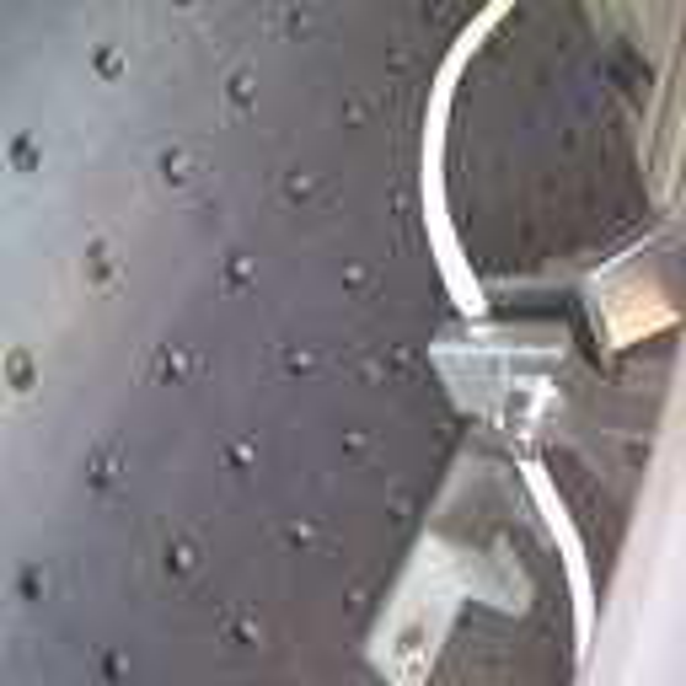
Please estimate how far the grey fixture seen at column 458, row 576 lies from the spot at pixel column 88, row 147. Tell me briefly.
Roughly 14.6 cm in a straight line.

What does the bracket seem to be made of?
Metal

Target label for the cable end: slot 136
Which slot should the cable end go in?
Slot 136

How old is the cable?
I can't tell the cable's age from the photo.

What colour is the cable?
The cable is white.

